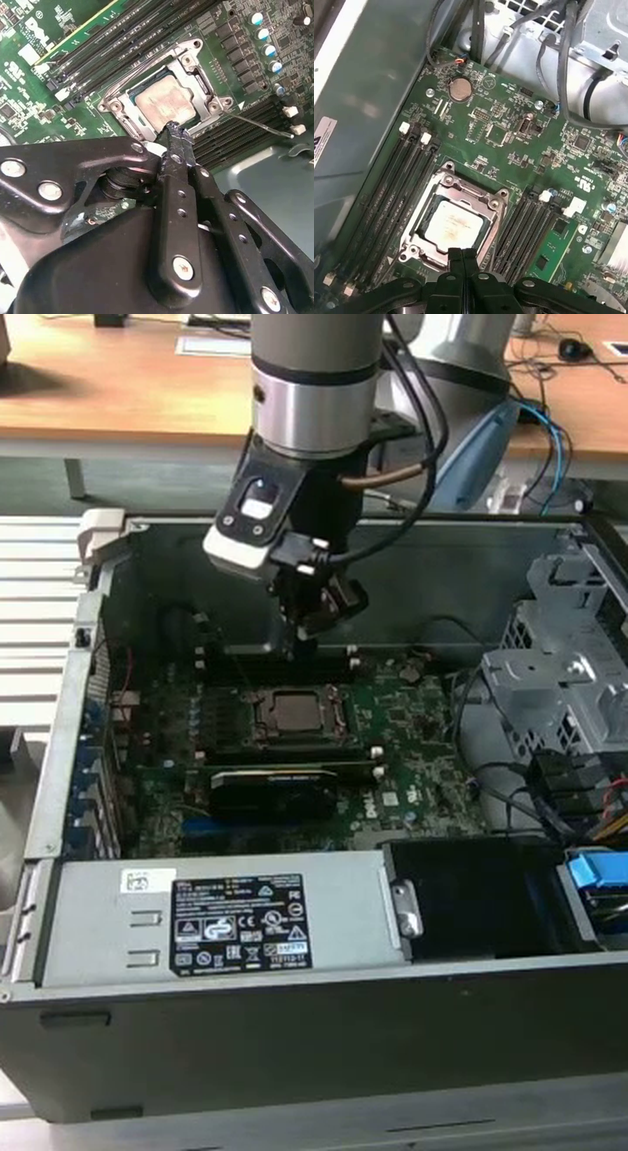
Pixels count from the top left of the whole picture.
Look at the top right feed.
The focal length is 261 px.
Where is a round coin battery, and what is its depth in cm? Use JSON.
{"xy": [460, 89], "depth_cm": 23.4}
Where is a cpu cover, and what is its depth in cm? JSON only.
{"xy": [492, 207], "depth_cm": 23.1}
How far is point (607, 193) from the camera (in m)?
0.240
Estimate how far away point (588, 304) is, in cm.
9.4
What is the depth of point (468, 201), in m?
0.232
